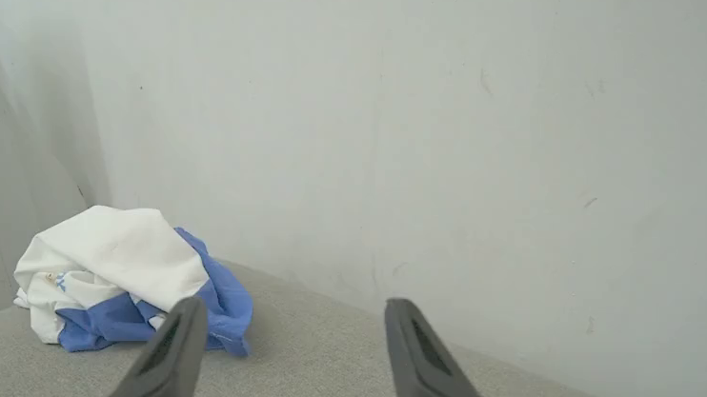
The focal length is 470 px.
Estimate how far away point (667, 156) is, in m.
0.40
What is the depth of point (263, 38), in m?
0.66
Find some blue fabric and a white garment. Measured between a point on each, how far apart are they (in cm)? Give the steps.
Blue fabric: at (99, 326), depth: about 39.8 cm
White garment: at (112, 251), depth: about 42.9 cm
Gap in the image plane: about 6.3 cm
Depth gap = 42.9 - 39.8 = 3.1 cm
Distance = sqrt(gap in the image plane^2 + depth gap^2) = sqrt(6.3^2 + 3.1^2) = 7.0 cm
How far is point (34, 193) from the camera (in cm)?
100.9
